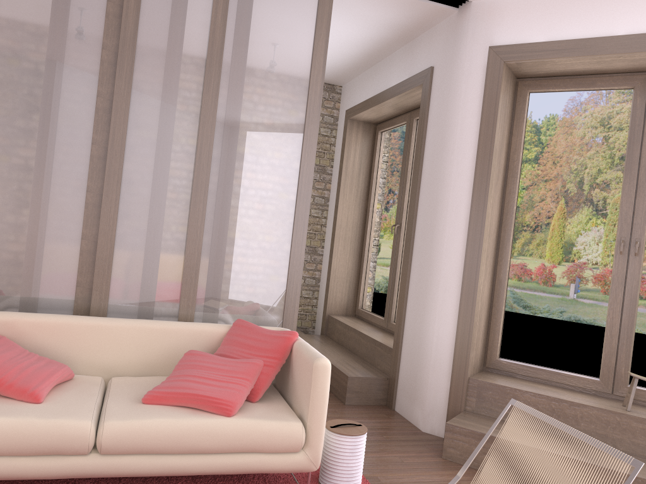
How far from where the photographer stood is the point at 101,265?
3512mm

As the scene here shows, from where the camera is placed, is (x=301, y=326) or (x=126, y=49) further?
(x=301, y=326)

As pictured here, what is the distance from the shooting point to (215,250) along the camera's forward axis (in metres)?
3.69

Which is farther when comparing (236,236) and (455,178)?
(455,178)

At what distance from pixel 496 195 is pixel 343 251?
8.53 ft

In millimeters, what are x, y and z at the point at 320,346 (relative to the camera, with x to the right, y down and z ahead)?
(-23, 1083, 5802)

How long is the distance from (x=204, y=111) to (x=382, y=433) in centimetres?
258

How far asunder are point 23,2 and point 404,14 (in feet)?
9.03

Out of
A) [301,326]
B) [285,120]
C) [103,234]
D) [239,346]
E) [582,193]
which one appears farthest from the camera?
[301,326]

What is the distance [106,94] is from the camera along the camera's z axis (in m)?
3.52

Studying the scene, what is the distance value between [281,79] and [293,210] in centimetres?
89

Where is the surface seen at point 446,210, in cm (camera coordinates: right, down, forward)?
(93, -24, 421)

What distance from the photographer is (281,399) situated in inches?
125

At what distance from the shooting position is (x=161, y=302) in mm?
3645

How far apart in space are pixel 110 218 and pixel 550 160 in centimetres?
314

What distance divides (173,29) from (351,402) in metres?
3.15

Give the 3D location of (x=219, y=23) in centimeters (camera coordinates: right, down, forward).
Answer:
(-67, -141, 362)

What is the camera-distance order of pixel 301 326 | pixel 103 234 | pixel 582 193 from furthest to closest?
pixel 301 326 → pixel 582 193 → pixel 103 234

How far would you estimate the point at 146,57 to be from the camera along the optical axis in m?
3.55

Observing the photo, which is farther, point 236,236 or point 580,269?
point 580,269

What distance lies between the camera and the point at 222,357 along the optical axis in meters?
3.27

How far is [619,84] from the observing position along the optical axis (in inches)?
155

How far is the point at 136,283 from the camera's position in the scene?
3.59 m
